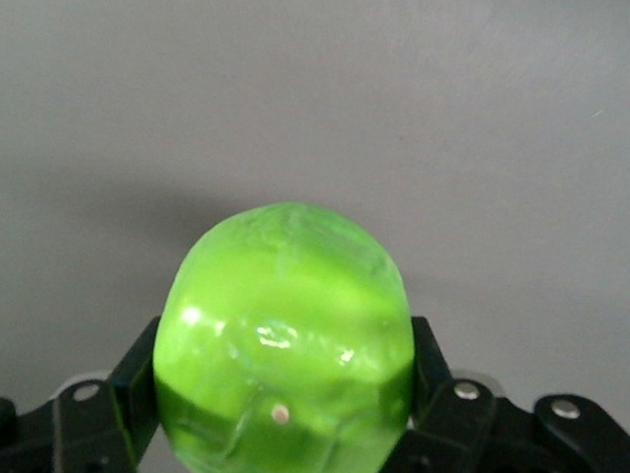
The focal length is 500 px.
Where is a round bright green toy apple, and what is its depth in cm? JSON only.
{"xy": [285, 346], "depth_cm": 11.5}
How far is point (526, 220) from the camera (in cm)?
36.0
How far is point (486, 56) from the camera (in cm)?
34.8
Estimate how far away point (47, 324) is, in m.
0.397
